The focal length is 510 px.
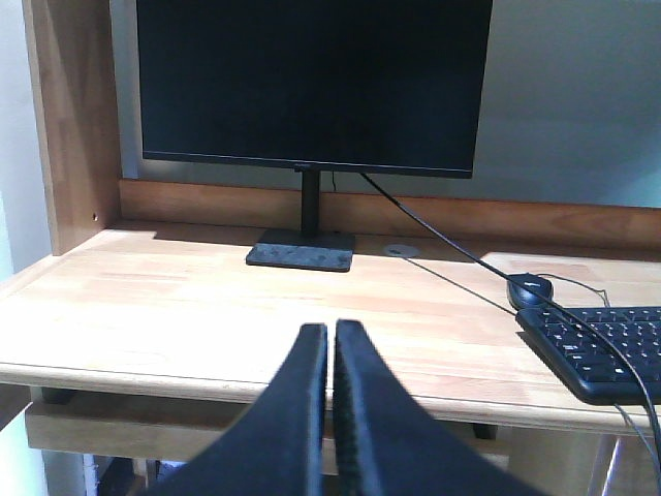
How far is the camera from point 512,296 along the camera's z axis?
2.413 feet

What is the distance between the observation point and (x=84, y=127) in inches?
34.02

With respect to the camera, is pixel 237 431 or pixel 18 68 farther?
pixel 18 68

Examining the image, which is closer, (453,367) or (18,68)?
(453,367)

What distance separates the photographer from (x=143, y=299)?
0.69m

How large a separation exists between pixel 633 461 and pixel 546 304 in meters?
0.21

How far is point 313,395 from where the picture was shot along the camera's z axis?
85 millimetres

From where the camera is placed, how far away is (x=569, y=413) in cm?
50.8

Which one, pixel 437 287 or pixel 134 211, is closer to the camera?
pixel 437 287

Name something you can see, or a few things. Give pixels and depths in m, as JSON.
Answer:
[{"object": "monitor", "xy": [311, 84], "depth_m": 0.800}, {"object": "keyboard", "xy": [606, 354], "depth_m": 0.557}, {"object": "mouse", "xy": [529, 290], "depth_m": 0.680}]

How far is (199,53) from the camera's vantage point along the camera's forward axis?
0.79 m

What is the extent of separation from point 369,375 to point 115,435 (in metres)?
0.56

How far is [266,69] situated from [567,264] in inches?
23.84

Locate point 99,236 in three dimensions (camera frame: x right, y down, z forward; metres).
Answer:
(-0.415, 0.006, 0.920)

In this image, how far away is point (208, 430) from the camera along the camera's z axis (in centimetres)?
55.7

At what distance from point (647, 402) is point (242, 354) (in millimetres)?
417

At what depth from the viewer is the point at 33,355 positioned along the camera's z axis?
0.55 meters

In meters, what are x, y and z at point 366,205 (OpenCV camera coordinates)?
(0.067, -0.053, 0.990)
